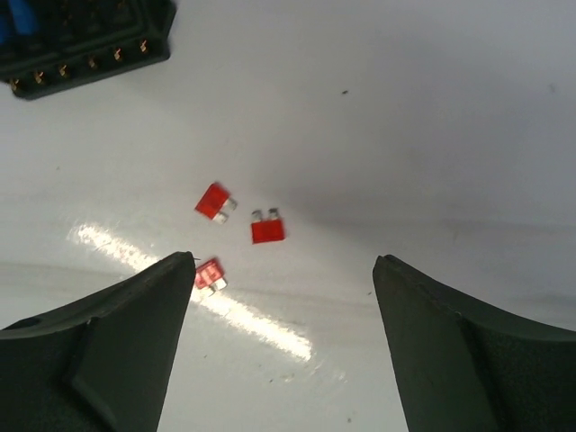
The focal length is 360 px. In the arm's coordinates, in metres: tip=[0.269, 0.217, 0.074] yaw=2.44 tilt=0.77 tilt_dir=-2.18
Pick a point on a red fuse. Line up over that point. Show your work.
Red fuse: at (266, 229)
Where the gripper would land: (290, 237)
Offset right in the picture ≈ -0.014 m
Offset up in the picture ≈ 0.004 m
Picture right, in the arm's axes = (cos(yaw), sin(yaw)) = (cos(2.44), sin(2.44)) = (-0.764, 0.645)
Picture up, in the arm's axes = (-sin(yaw), cos(yaw)) = (-0.645, -0.764)
Move = offset right × picture right + offset up × picture up = -0.014 × (-0.764, 0.645) + 0.004 × (-0.645, -0.764) = (0.008, -0.012) m
Goal = tip + move = (0.269, 0.217) + (0.008, -0.012) = (0.277, 0.205) m
Length of the move = √(0.008² + (-0.012)²) = 0.014 m
Already lined up (within 0.02 m)? 0.014 < 0.02, so yes
